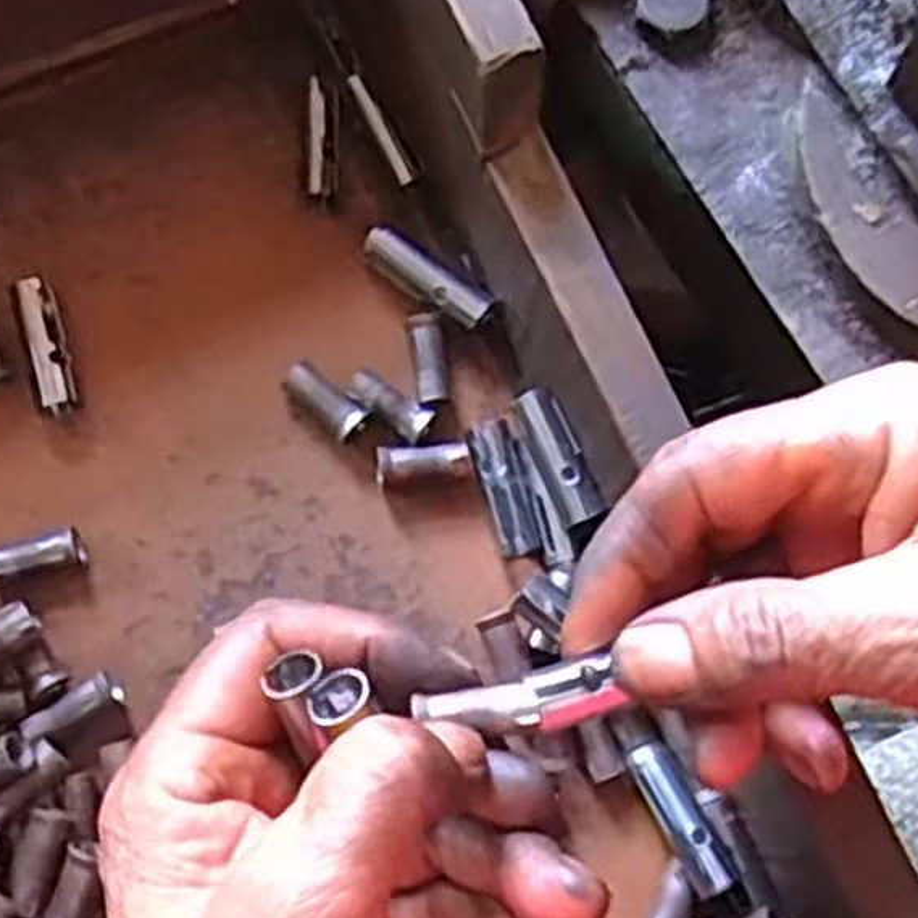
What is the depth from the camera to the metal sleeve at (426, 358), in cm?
34.0
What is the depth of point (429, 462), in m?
0.33
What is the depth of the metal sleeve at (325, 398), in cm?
33.7
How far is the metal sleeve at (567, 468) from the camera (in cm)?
32.3
